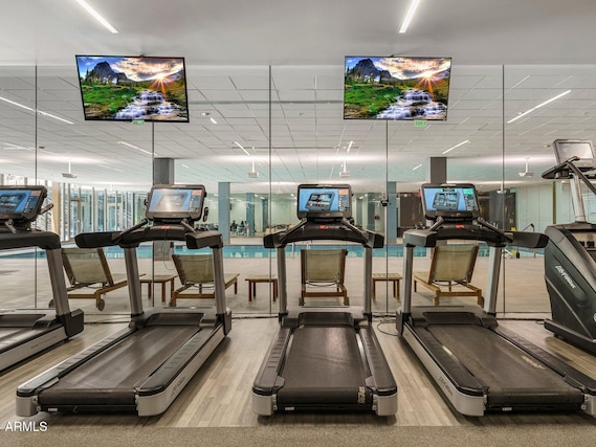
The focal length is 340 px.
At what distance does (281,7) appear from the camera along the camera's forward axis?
3.33 metres

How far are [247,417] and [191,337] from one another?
1179mm

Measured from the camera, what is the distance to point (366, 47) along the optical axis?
4038 millimetres

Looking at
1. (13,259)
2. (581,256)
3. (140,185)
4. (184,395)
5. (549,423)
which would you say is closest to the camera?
(549,423)

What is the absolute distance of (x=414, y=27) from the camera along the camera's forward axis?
3622 millimetres

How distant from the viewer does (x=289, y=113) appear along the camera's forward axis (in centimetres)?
648

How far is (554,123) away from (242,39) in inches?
269

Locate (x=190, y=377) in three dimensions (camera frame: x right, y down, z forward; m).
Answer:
(-0.81, 1.16, 2.56)

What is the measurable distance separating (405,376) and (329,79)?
4.15 metres

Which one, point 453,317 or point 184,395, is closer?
point 184,395

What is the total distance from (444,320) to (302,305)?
191 cm

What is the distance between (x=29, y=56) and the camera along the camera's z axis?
4383 mm

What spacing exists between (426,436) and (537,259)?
10.3 meters

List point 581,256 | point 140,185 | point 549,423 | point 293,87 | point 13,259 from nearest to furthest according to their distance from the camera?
1. point 549,423
2. point 581,256
3. point 293,87
4. point 13,259
5. point 140,185

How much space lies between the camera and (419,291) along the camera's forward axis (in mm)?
5738

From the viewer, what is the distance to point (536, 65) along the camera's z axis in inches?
177

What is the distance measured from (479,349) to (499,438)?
900 mm

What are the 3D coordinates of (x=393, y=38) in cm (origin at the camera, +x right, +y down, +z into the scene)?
(109, -212, 383)

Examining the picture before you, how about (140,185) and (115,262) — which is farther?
(140,185)

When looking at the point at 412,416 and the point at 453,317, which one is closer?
the point at 412,416

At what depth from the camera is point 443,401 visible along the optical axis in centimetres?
234

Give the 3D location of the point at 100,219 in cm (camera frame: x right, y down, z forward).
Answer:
(-949, -20, 1648)

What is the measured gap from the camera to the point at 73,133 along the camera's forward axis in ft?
26.0
